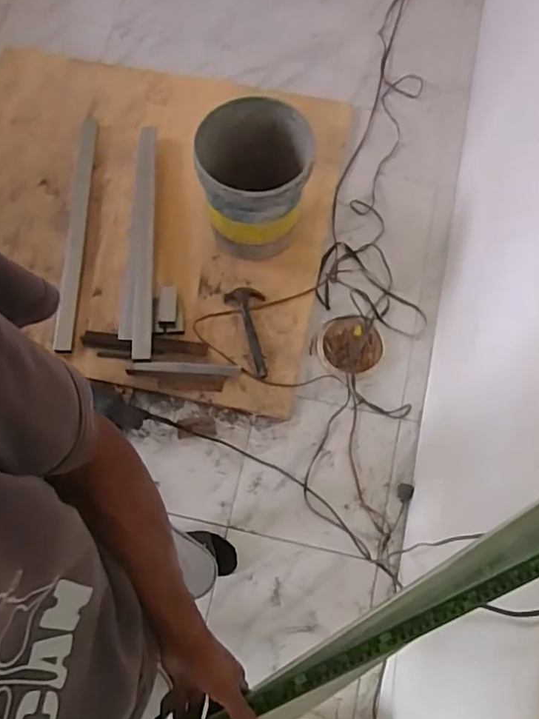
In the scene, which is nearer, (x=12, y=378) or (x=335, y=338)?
(x=12, y=378)

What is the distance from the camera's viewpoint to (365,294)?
1.643 m

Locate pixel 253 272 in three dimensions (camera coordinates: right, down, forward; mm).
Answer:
(-50, -246, 1653)

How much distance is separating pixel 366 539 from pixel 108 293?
0.990m

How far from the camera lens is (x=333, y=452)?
1475mm

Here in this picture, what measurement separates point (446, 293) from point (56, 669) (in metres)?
1.465

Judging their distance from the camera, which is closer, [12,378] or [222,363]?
[12,378]

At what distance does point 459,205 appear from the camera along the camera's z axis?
1.731 m

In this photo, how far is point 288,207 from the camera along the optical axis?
58.36 inches

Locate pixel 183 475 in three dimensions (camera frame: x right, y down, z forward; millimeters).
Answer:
(-231, 312, 1442)

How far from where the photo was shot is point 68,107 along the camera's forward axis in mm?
1807

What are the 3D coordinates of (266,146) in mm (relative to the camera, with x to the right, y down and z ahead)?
(-11, -548, 1529)

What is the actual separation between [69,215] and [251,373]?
0.755 meters

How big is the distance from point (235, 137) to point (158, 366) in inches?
25.28

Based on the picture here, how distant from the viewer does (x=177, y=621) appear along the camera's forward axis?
0.532m

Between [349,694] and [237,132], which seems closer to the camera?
[349,694]

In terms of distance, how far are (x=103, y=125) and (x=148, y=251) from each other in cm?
48.0

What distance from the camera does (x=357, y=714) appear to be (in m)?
1.223

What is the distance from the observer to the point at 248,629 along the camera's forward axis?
129.4 centimetres

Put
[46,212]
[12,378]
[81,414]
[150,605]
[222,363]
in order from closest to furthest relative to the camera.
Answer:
[12,378] < [81,414] < [150,605] < [222,363] < [46,212]

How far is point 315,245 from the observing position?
1.689m

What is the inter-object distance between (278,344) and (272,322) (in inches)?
2.68

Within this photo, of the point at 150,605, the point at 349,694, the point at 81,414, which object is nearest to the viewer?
the point at 81,414
